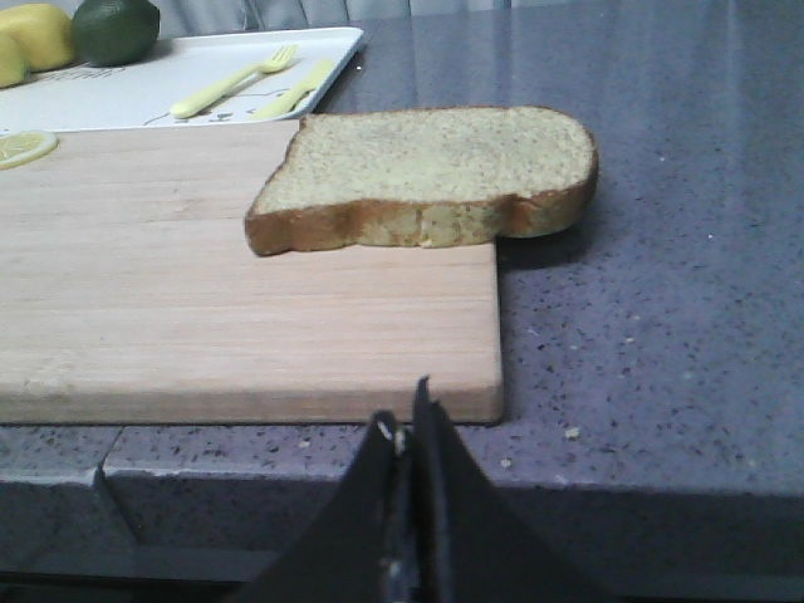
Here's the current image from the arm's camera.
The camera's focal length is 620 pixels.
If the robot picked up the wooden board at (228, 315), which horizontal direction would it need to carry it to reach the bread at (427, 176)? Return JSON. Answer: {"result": "right"}
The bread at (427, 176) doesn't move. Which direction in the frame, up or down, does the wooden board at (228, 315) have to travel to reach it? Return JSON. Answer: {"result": "up"}
